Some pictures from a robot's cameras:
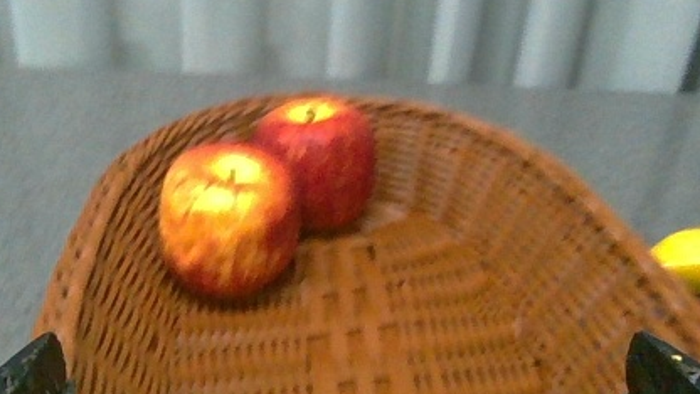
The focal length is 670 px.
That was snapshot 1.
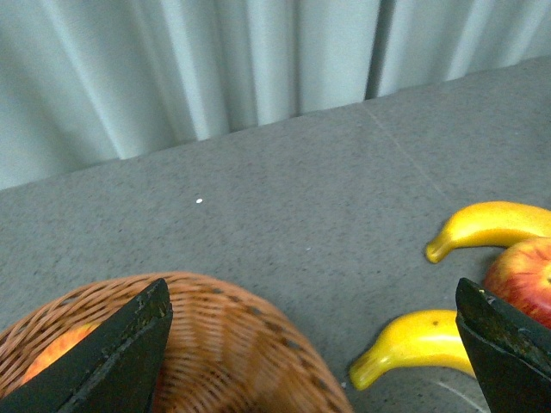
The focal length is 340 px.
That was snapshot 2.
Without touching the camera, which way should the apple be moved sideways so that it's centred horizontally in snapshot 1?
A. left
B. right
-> B
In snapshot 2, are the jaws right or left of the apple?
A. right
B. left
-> A
